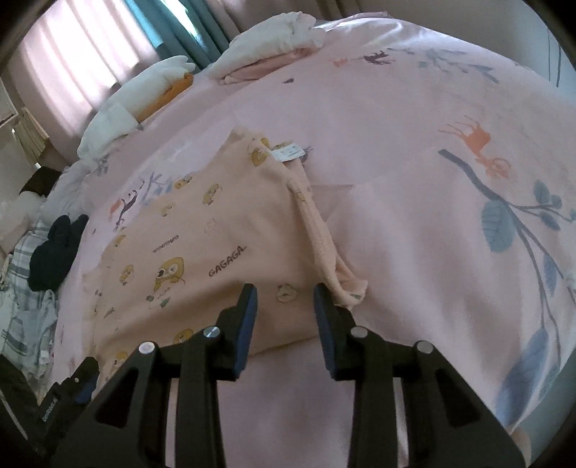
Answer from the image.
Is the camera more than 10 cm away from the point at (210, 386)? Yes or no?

no

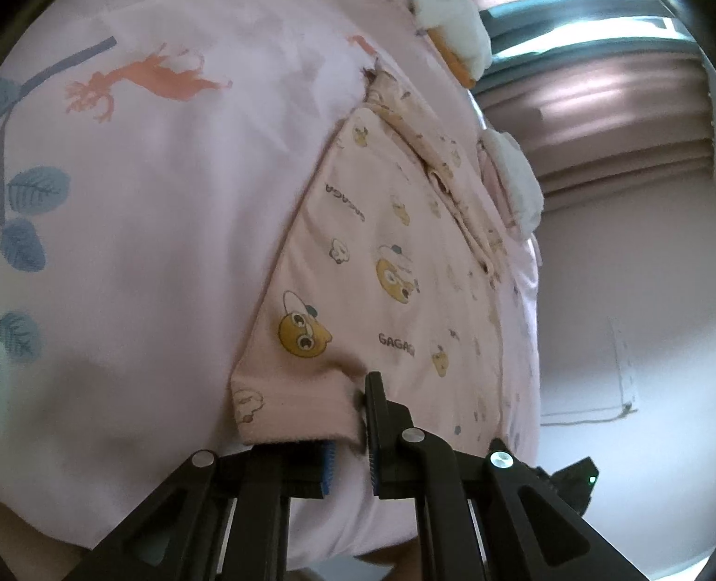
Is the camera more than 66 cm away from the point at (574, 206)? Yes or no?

yes

